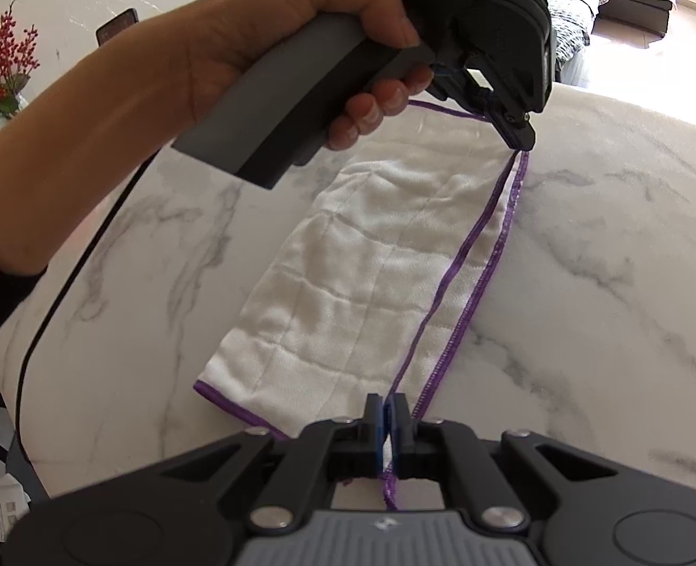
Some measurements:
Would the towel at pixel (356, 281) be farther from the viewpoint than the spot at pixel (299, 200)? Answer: nope
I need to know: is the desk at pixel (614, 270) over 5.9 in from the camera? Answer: yep
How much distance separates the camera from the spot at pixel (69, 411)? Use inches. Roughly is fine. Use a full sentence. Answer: From the viewpoint of this photo, the spot at pixel (69, 411) is 11 in away.
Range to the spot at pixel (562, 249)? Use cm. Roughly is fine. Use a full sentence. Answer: The camera sees the spot at pixel (562, 249) at a depth of 23 cm.
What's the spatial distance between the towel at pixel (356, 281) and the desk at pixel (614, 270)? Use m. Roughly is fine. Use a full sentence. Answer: The real-world distance between the towel at pixel (356, 281) and the desk at pixel (614, 270) is approximately 0.17 m.
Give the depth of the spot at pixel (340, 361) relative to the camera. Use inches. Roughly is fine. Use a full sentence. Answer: The distance between the lens and the spot at pixel (340, 361) is 9 in.
